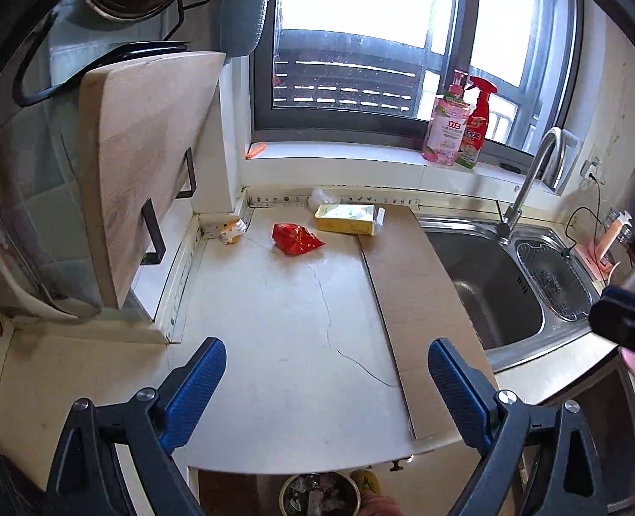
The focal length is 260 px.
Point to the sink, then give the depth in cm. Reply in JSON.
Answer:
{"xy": [488, 287], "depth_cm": 65.8}

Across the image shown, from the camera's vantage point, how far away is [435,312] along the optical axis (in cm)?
40.6

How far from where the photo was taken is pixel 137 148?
6.47 inches

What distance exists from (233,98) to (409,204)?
19.58 inches

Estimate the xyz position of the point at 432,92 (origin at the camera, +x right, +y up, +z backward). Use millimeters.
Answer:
(335, 493, -614)

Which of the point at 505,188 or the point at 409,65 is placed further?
the point at 505,188

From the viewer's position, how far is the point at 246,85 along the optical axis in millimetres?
486

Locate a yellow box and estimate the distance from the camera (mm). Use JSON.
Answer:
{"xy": [346, 219], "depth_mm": 511}

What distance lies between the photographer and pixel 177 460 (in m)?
0.222

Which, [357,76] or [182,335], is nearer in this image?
[182,335]

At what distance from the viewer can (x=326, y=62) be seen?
0.549 meters

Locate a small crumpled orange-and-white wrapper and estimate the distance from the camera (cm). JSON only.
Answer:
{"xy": [232, 231], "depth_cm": 48.0}

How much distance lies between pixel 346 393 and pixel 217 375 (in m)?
0.261

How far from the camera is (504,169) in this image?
70.6cm

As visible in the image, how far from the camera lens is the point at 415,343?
0.363 meters

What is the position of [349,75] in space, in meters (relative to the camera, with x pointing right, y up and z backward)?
(0.082, 0.491, -0.580)

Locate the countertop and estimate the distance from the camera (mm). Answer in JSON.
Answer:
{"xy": [282, 342], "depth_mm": 366}

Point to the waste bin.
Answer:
(321, 503)

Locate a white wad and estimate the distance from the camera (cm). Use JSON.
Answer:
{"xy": [318, 196], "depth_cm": 57.0}

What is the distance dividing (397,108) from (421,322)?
603 millimetres

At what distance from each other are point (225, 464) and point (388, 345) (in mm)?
285

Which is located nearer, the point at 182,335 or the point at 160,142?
the point at 160,142

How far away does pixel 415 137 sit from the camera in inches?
26.08
